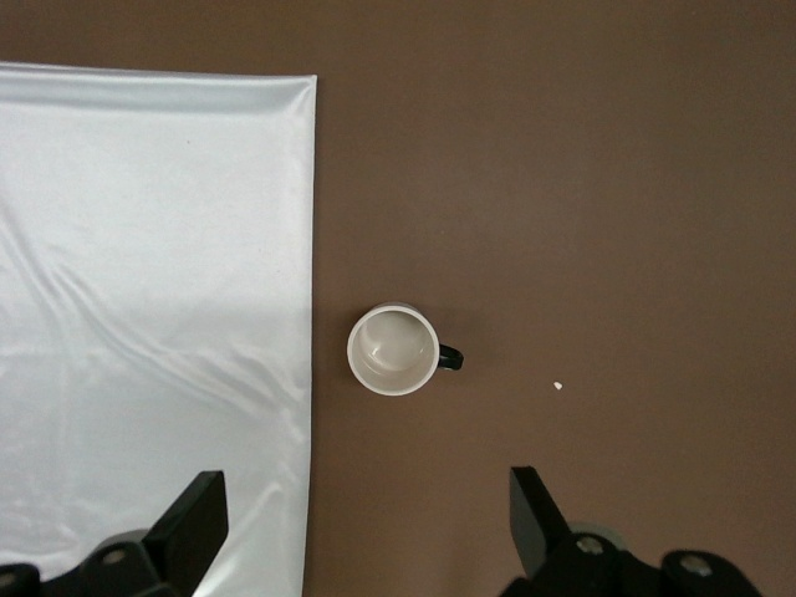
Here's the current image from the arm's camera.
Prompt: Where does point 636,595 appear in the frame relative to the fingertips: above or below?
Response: Below.

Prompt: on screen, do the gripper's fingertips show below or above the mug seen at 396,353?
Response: Below.

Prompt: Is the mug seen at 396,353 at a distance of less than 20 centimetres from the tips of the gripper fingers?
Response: No.

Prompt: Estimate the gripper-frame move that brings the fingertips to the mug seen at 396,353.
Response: Right 0.9 centimetres, down 5.2 centimetres and forward 41.1 centimetres.

